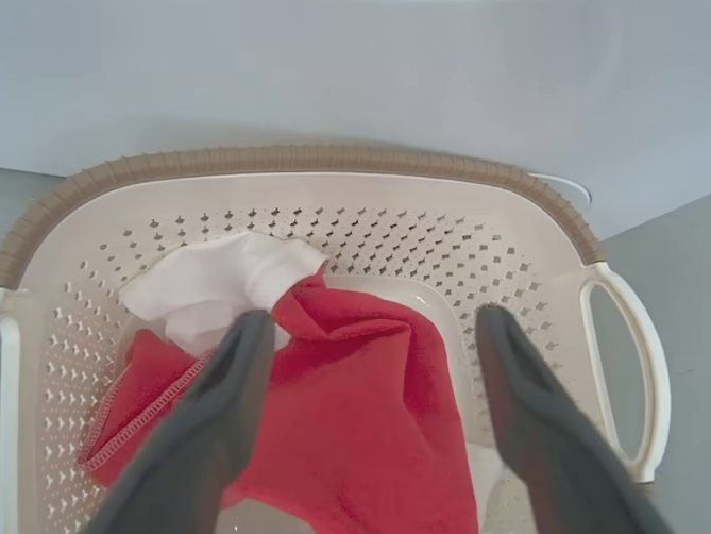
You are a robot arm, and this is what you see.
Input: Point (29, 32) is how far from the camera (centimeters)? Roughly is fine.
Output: Approximately 22 centimeters.
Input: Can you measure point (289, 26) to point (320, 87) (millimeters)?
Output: Close to 43 millimeters.
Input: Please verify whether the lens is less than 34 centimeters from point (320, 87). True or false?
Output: true
